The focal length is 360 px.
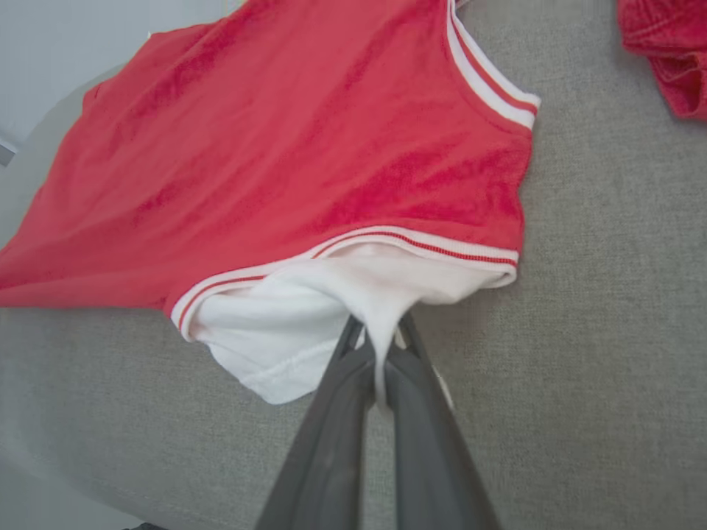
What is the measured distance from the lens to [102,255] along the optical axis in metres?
0.258

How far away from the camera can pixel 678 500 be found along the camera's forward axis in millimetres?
102

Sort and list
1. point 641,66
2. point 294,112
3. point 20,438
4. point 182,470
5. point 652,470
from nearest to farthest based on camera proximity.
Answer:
point 652,470, point 641,66, point 182,470, point 294,112, point 20,438

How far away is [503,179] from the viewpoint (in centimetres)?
14.9

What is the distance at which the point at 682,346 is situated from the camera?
0.363 feet

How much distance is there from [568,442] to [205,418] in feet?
0.556

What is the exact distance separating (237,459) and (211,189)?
6.02 inches

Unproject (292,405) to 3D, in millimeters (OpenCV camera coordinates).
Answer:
(-28, 65, 170)

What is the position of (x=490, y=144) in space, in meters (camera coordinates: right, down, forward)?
(0.060, -0.053, 0.154)

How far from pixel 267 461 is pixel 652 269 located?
0.595 feet

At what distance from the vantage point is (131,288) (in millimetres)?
226

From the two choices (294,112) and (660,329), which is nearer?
(660,329)

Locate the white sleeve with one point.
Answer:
(304, 323)

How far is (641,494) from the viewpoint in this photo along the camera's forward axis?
107 mm

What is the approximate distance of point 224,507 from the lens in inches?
7.20

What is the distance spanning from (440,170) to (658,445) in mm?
131

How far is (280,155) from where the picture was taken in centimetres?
21.2

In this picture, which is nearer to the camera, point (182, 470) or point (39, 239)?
point (182, 470)
